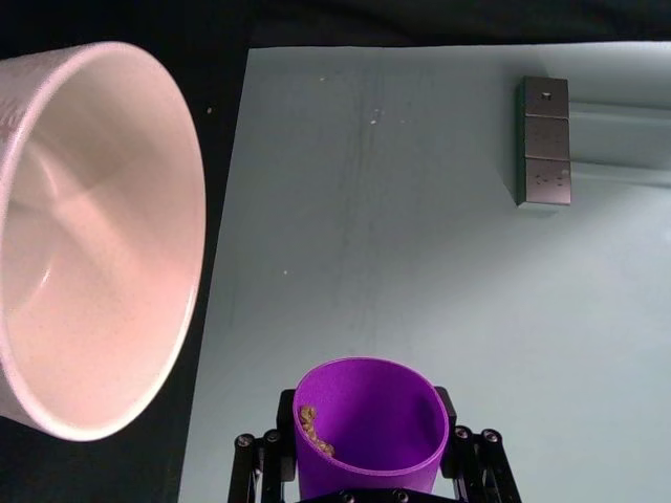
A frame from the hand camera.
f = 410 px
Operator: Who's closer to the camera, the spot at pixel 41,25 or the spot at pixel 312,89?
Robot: The spot at pixel 41,25.
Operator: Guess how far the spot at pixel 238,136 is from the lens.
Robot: 821mm.
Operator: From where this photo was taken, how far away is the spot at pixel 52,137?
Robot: 173mm.
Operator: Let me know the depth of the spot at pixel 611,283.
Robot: 757mm.
